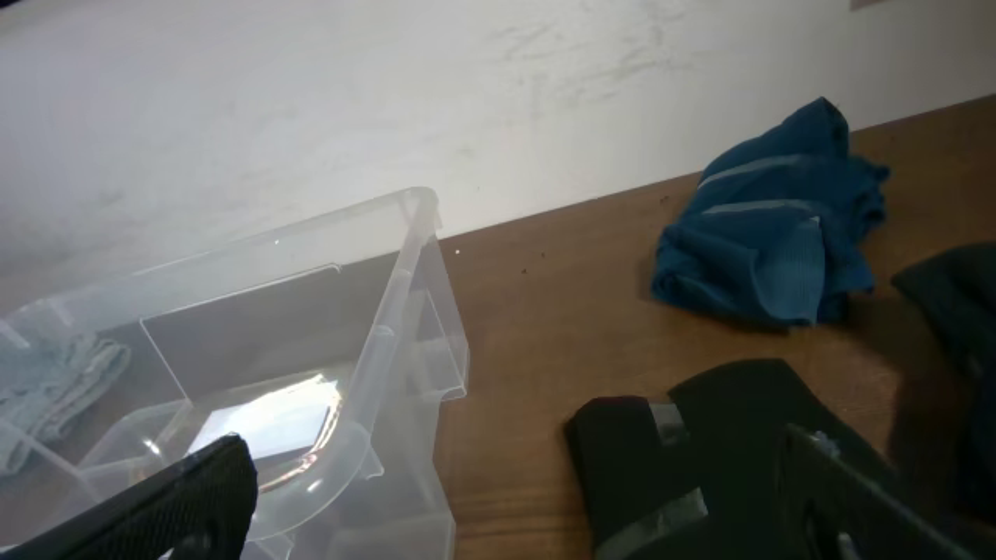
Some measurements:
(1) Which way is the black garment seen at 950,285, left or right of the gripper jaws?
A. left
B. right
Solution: B
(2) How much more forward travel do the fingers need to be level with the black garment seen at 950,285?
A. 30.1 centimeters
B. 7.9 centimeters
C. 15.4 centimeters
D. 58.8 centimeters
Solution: C
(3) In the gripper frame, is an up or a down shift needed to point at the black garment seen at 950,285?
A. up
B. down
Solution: B
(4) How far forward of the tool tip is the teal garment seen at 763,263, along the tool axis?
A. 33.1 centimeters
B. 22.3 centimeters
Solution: B
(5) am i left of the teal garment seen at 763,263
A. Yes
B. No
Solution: A
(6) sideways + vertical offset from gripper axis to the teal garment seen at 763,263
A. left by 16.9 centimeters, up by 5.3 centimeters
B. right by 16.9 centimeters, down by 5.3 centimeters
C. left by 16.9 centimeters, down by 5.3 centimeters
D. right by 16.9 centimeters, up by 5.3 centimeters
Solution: B
